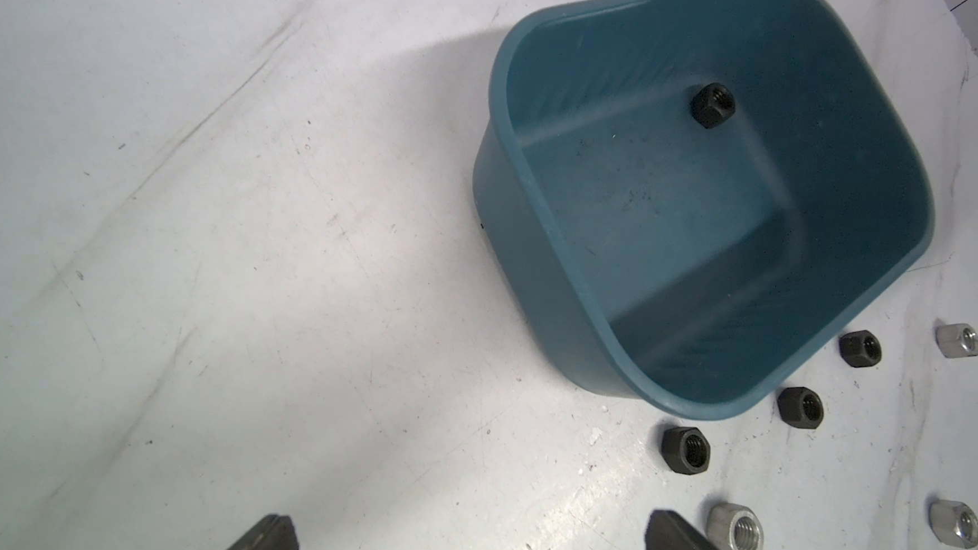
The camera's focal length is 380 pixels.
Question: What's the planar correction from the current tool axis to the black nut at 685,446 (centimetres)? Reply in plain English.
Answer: Shift 12.1 centimeters to the right and 6.0 centimeters down.

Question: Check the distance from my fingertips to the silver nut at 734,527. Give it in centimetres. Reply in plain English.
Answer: Looks like 17.8 centimeters.

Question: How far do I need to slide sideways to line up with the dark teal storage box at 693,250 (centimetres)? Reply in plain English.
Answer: Should be 14.6 centimeters to the right.

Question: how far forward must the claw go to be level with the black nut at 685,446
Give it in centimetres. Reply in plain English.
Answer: 8.5 centimeters along the approach axis.

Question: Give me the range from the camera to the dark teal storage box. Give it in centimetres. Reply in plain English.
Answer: 23.0 centimeters or so.

